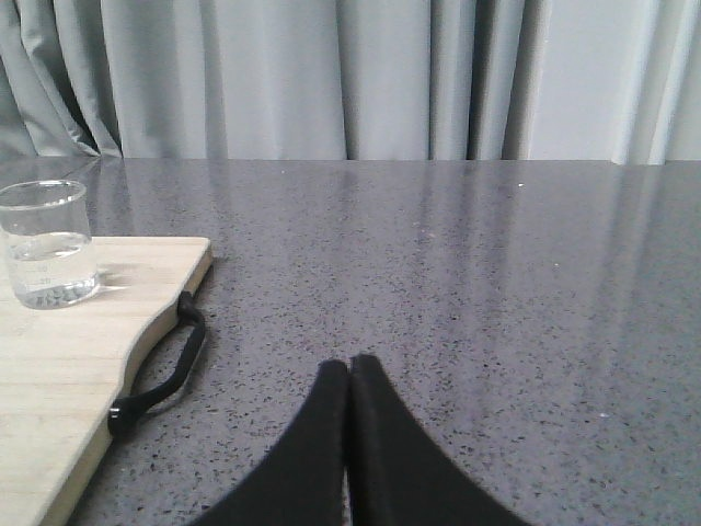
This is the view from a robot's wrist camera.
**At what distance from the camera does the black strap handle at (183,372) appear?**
The camera is 26.2 cm from the black strap handle at (183,372).

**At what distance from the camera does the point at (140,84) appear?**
The camera is 67.2 cm from the point at (140,84).

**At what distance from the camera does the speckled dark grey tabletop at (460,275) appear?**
The camera is 38.8 cm from the speckled dark grey tabletop at (460,275).

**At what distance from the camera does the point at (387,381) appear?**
The camera is 10.2 cm from the point at (387,381).

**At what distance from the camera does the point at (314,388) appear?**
The camera is 9.8 cm from the point at (314,388).

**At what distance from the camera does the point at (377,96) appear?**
The camera is 70.0 cm from the point at (377,96).

